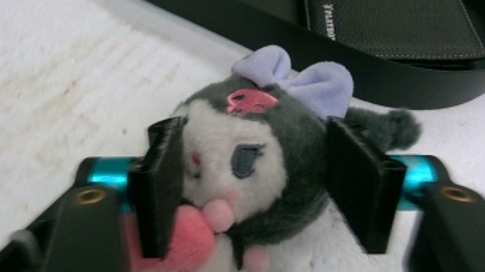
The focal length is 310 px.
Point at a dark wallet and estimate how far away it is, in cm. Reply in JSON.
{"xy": [402, 24], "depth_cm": 18.1}
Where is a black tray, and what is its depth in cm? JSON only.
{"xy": [253, 16], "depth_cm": 17.1}
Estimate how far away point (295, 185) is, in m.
0.097
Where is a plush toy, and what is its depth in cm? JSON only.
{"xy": [257, 151], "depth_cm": 9.4}
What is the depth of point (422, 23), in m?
0.181
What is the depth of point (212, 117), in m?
0.100
